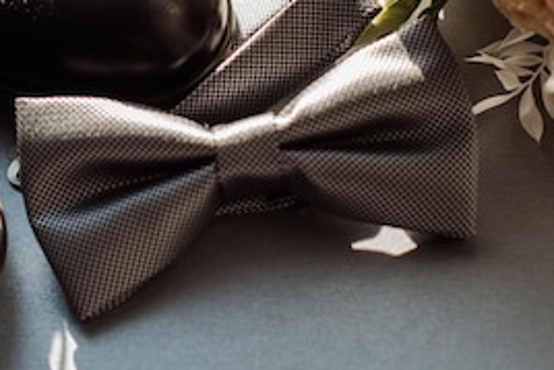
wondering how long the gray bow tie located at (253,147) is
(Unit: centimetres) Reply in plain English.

The span of the gray bow tie located at (253,147) along its longest direction is 11.9 centimetres.

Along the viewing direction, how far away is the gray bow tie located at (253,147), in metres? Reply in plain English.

From the lens, the gray bow tie located at (253,147) is about 0.660 metres away.

